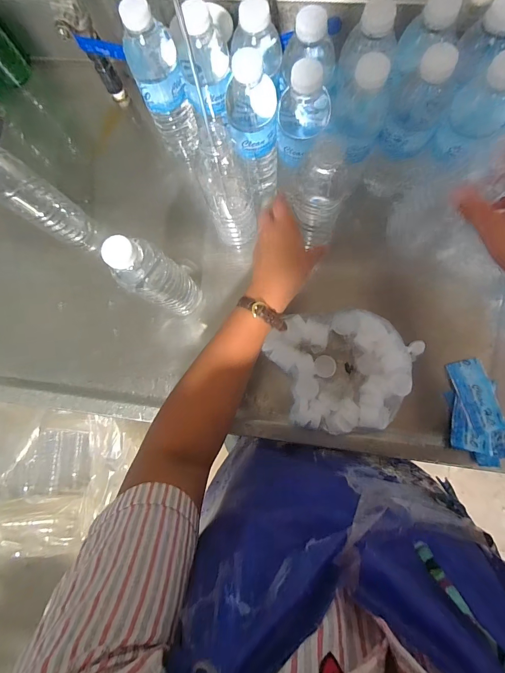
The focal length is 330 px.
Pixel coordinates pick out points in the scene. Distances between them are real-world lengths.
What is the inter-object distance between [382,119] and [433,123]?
5.6cm

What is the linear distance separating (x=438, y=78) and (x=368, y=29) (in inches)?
3.44

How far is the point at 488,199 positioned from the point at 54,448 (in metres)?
1.108

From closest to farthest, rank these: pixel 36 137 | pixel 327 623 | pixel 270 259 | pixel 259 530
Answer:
pixel 327 623, pixel 259 530, pixel 270 259, pixel 36 137

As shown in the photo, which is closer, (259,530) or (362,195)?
(259,530)

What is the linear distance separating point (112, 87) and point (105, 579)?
2.204 feet

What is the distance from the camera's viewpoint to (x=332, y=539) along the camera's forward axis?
22.4 centimetres

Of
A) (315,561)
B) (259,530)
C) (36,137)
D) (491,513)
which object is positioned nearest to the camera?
(315,561)

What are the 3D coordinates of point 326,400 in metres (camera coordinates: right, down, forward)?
(0.101, 0.088, 0.459)

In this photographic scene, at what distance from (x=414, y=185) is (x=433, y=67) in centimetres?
13.1

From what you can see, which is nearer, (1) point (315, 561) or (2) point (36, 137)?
(1) point (315, 561)

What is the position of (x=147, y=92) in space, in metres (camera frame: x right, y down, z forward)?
(-0.131, -0.303, 0.415)

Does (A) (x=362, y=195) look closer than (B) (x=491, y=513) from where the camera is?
Yes

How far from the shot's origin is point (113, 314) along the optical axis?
1.737 ft

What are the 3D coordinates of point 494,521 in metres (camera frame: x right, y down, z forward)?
(0.870, 0.666, 1.204)

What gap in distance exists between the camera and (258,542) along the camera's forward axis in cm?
23.3

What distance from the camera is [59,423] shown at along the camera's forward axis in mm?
780

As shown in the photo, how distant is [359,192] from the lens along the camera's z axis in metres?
0.492

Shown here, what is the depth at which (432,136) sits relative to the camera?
390mm

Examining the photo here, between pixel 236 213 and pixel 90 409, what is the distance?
363mm

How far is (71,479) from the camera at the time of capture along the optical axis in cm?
98.3

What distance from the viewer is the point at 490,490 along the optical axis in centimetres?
121.9

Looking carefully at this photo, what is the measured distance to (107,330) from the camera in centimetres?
52.0
